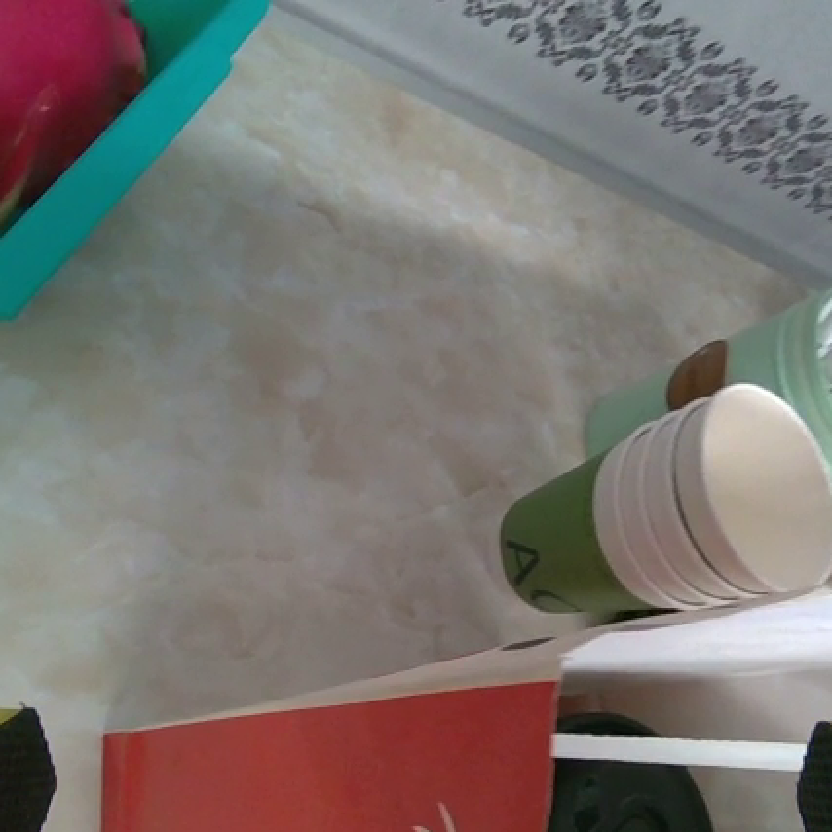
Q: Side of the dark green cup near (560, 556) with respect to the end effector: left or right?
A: right
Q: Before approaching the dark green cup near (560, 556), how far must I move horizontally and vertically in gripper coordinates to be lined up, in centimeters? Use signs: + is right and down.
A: (6.3, 12.1)
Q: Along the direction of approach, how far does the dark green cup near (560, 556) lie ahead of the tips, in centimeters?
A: 23.9
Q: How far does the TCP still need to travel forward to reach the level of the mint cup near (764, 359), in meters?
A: 0.300
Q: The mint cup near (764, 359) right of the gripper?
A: yep
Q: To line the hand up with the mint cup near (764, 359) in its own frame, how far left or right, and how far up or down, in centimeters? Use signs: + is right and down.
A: (16.9, 4.4)
